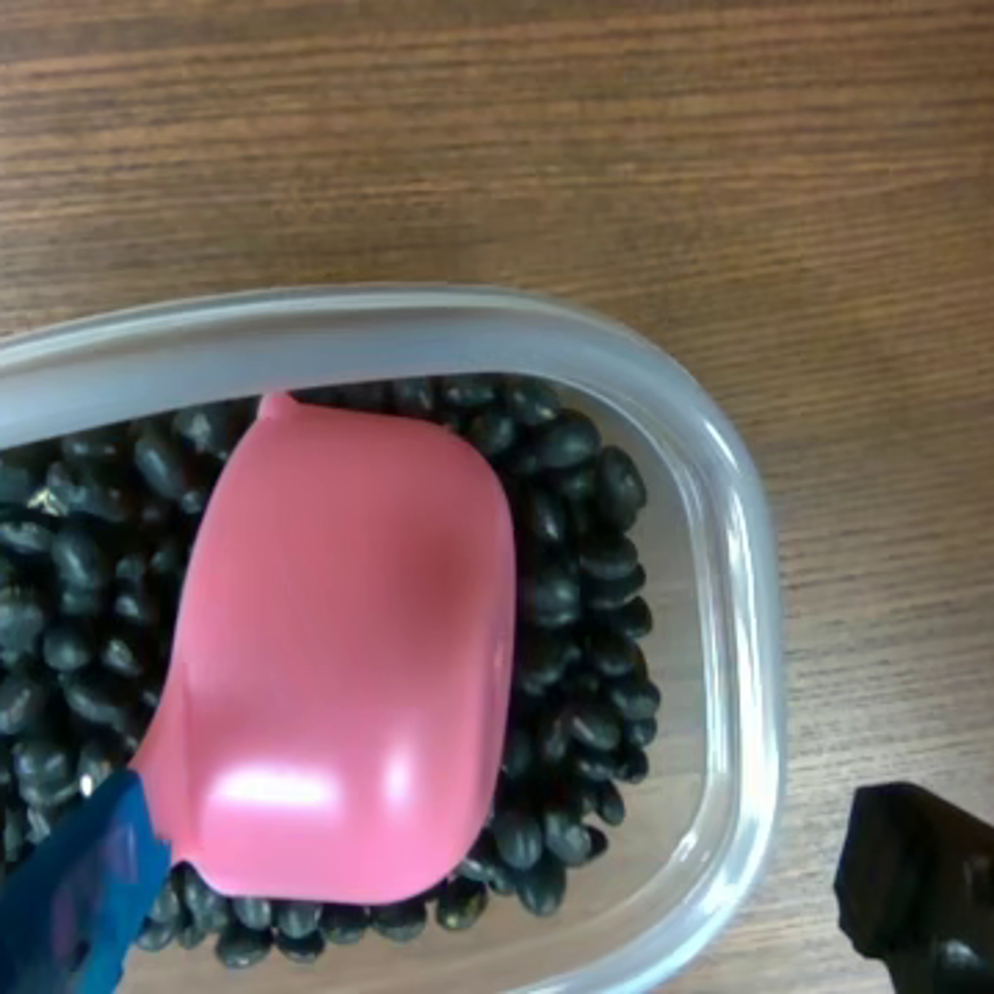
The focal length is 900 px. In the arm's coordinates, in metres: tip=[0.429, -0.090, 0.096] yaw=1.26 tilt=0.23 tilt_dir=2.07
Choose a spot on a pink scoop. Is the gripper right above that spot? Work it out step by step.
Pink scoop: pixel (321, 755)
Going straight down, the gripper lands at: (409, 717)
Offset right in the picture ≈ -0.011 m
Offset up in the picture ≈ -0.004 m
Picture right, in the arm's axes = (cos(yaw), sin(yaw)) = (cos(1.26), sin(1.26)) = (0.306, 0.952)
Picture up, in the arm's axes = (-sin(yaw), cos(yaw)) = (-0.952, 0.306)
Move = offset right · picture right + offset up · picture up = -0.011 · (0.306, 0.952) + (-0.004) · (-0.952, 0.306) = (0.000, -0.012) m
New position = tip + move = (0.429, -0.090) + (0.000, -0.012) = (0.429, -0.102) m
Length of the move = √(0.000² + (-0.012)²) = 0.012 m
Lined up (within 0.02 m)? 0.012 < 0.02, so yes
